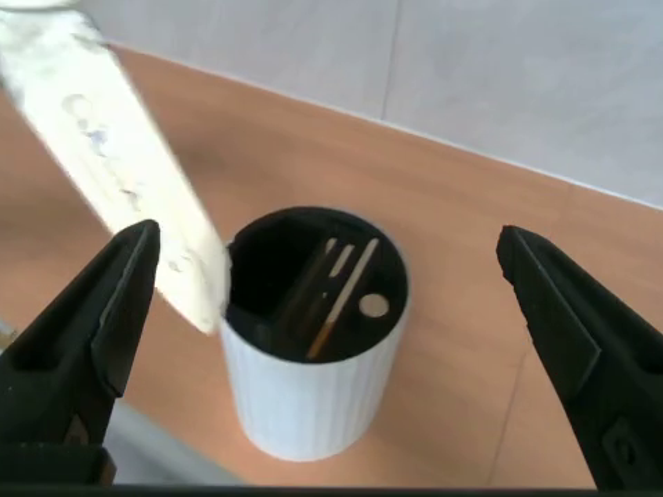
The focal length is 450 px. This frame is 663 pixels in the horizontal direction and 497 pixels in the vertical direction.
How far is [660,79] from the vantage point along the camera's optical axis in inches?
21.30

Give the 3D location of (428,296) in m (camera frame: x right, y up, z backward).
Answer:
(0.120, -0.060, -0.572)

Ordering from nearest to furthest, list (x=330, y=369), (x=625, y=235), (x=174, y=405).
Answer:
(x=330, y=369) < (x=174, y=405) < (x=625, y=235)

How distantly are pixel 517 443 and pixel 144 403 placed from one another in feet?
1.24

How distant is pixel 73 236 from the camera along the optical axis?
618mm

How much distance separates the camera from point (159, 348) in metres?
0.49

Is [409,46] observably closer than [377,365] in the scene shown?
No

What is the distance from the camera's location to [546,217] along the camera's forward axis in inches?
25.55

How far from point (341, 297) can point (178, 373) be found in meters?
0.25

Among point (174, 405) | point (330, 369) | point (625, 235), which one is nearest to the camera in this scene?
point (330, 369)

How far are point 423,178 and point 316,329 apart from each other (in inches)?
17.38

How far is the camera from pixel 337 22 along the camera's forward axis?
0.68 m

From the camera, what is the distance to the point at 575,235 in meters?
0.64

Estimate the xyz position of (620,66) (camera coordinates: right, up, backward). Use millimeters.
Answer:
(339, 214, -551)

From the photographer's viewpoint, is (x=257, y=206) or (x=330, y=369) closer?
(x=330, y=369)

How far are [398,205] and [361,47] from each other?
0.25 m

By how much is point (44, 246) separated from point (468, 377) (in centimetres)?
57.9

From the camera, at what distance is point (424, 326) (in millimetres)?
541

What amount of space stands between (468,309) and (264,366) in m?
0.34

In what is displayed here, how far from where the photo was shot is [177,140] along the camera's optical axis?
77.0 cm

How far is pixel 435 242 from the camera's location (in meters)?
0.64

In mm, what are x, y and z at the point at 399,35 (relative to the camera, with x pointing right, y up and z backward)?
(96, 304, -648)

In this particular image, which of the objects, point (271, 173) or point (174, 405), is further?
point (271, 173)
